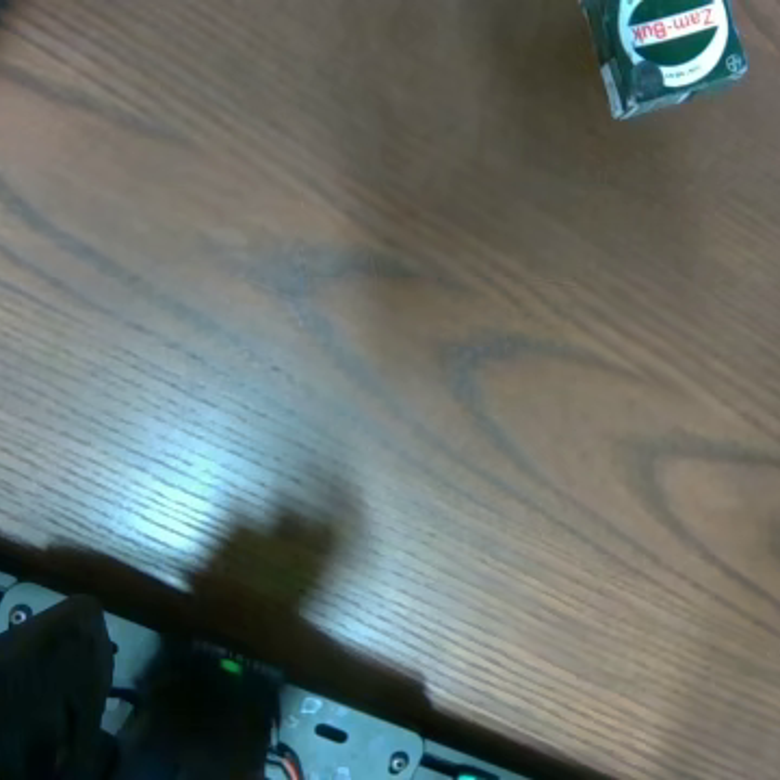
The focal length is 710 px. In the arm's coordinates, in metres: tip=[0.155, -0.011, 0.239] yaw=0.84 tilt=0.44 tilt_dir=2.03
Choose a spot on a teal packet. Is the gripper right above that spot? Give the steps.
Teal packet: pixel (670, 55)
Spot straight below the gripper: (350, 432)
Offset right in the image: about 0.144 m
Offset up in the image: about 0.178 m
Image right, in the arm's axes = (cos(yaw), sin(yaw)) = (cos(0.84), sin(0.84)) = (0.667, 0.745)
Image up, in the arm's axes = (-sin(yaw), cos(yaw)) = (-0.745, 0.667)
Move = offset right * image right + offset up * image up = 0.144 * (0.667, 0.745) + 0.178 * (-0.745, 0.667) = (-0.037, 0.226) m
New position = tip + move = (0.155, -0.011) + (-0.037, 0.226) = (0.118, 0.215) m
Distance to move = sqrt((-0.037)^2 + 0.226^2) = 0.229 m
Lined up (within 0.02 m)? 0.229 >= 0.02, so no
